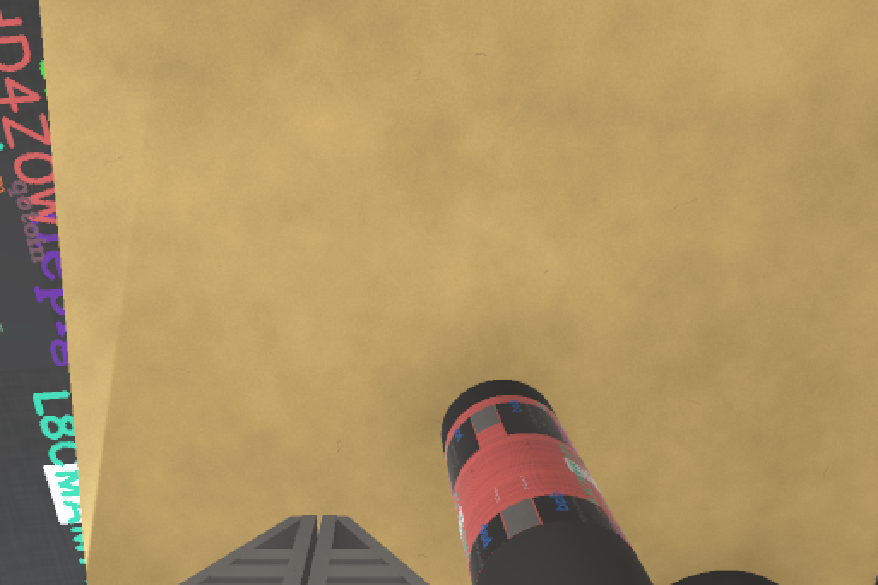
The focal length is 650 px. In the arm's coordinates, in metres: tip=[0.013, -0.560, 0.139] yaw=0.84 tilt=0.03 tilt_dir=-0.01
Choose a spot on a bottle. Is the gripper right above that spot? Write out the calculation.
Bottle: pixel (534, 512)
Spot straight below the gripper: (348, 270)
Offset right in the image: about 0.057 m
Offset up in the image: about -0.048 m
Image right, in the arm's axes = (cos(yaw), sin(yaw)) = (cos(0.84), sin(0.84)) = (0.667, 0.745)
Image up, in the arm's axes = (-sin(yaw), cos(yaw)) = (-0.745, 0.667)
Move = offset right * image right + offset up * image up = 0.057 * (0.667, 0.745) + (-0.048) * (-0.745, 0.667) = (0.074, 0.010) m
Goal = tip + move = (0.013, -0.560) + (0.074, 0.010) = (0.087, -0.550) m
Length of the move = sqrt(0.074^2 + 0.010^2) = 0.075 m
Lined up (within 0.02 m)? 0.075 >= 0.02, so no
